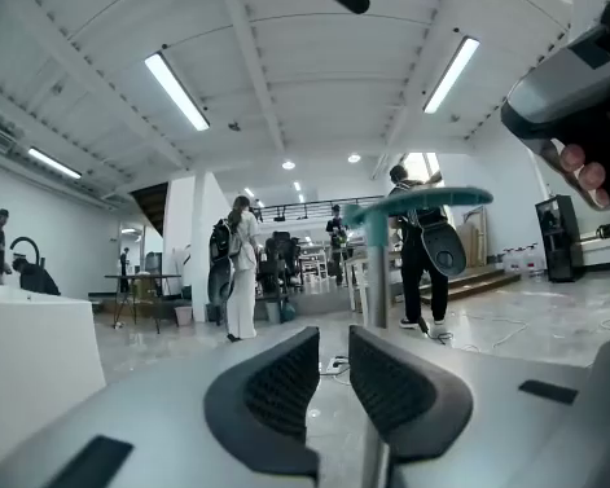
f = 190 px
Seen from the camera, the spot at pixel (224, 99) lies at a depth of 216.9 centimetres.
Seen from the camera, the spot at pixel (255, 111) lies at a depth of 250.5 centimetres.
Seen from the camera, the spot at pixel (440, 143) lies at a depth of 296.6 centimetres.
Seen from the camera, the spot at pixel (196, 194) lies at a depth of 317.5 centimetres.
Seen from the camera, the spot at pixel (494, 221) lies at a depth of 260.4 centimetres.
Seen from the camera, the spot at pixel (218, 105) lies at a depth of 225.3 centimetres.
